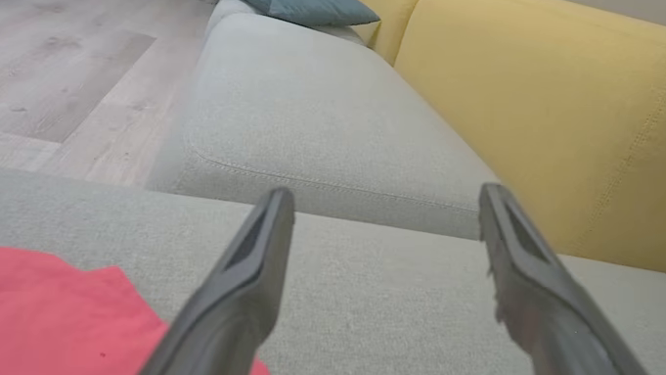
Behind the surface at (118,355), at a greater camera distance, sits the surface at (270,126), by 17.6 inches.
Of the surface at (638,15) and the surface at (464,179), the one nearer the lens is the surface at (464,179).
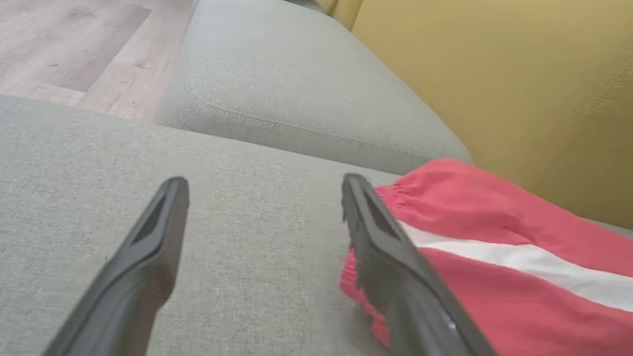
Behind the surface at (353,335), at a greater camera distance, sits the surface at (79,154), by 2.2 inches.
Of the surface at (164,64) and the surface at (602,27), the one nearer the lens is the surface at (602,27).
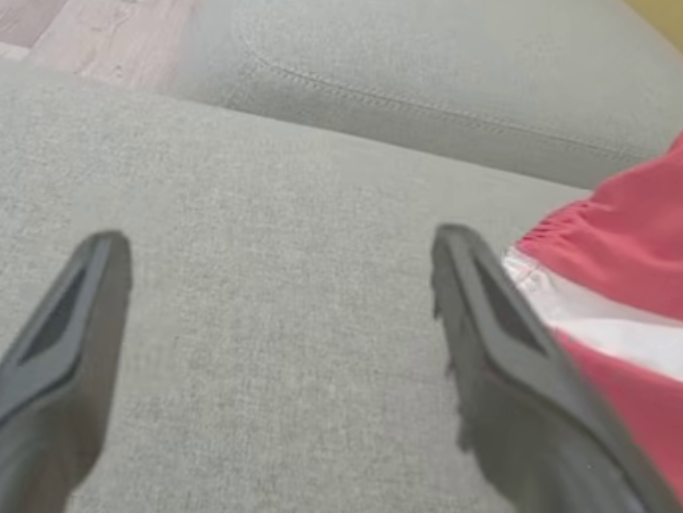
Behind the surface at (18,144), at a greater camera distance, sits the surface at (104,2), by 42.9 inches.
Of the surface at (204,34) and the surface at (664,191), the one nearer the lens is the surface at (664,191).
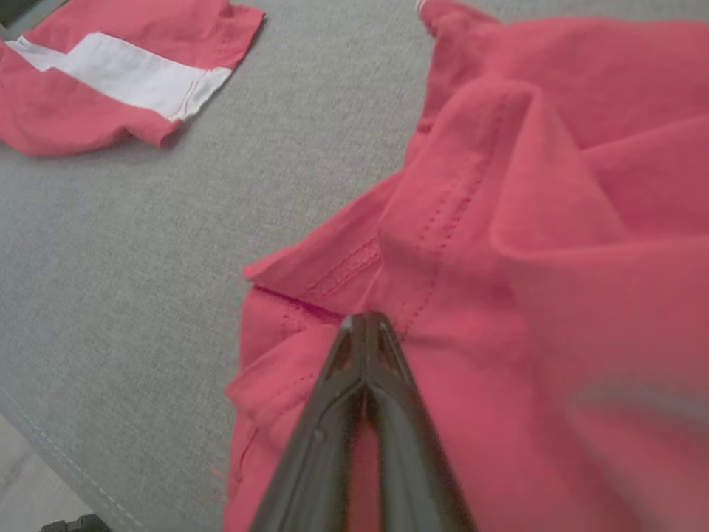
Behind the surface at (402,432), at a greater camera distance, sits the surface at (668,61), by 1.1 inches.
Of the surface at (126,337) and the surface at (54,76), the one nearer the lens is the surface at (126,337).
